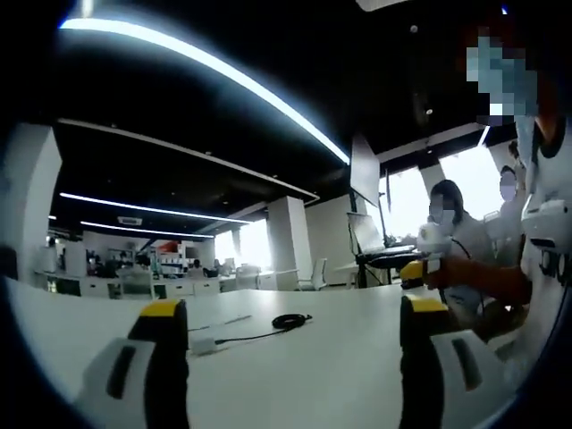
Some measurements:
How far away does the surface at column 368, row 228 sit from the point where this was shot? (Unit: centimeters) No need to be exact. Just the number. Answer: 107
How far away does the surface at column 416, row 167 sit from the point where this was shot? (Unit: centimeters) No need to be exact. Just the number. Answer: 407
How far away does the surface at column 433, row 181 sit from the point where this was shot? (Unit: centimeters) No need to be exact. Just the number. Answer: 380
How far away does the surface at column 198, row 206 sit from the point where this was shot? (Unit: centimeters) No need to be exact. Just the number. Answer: 495
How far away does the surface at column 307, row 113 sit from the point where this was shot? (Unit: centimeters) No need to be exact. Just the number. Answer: 261
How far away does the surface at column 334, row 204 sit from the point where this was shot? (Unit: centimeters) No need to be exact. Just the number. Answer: 558
